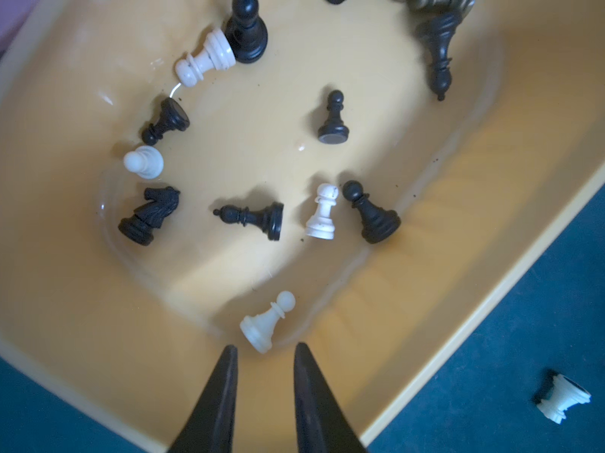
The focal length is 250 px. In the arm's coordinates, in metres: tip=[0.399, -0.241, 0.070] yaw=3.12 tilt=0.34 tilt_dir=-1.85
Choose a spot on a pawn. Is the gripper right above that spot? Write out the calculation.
Pawn: pixel (257, 326)
Going straight down, the gripper lands at: (257, 298)
Offset right in the picture ~ 0.000 m
Offset up in the picture ~ -0.010 m
Picture right, in the arm's axes = (cos(yaw), sin(yaw)) = (cos(3.12), sin(3.12)) = (-1.000, 0.022)
Picture up, in the arm's axes = (-sin(yaw), cos(yaw)) = (-0.022, -1.000)
Move = offset right * picture right + offset up * picture up = 0.000 * (-1.000, 0.022) + (-0.010) * (-0.022, -1.000) = (0.000, 0.010) m
New position = tip + move = (0.399, -0.241) + (0.000, 0.010) = (0.399, -0.231) m
Distance to move = sqrt(0.000**2 + 0.010**2) = 0.010 m
Lined up (within 0.02 m)? 0.010 < 0.02, so yes
